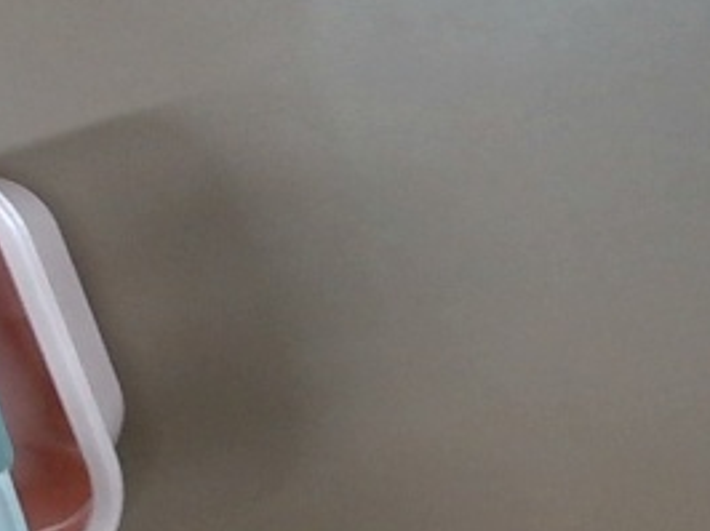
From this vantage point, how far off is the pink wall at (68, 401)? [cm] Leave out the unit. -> 51.5
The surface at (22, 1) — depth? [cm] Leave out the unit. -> 61.9
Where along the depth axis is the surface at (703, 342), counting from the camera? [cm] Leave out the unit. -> 66.1
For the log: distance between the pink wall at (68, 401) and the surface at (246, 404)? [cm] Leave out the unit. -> 17.4
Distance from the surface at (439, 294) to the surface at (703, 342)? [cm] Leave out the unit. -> 17.4
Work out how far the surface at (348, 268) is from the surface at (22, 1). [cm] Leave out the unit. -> 25.4
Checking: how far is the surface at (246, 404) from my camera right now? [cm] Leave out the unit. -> 67.1
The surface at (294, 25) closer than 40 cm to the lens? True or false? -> false
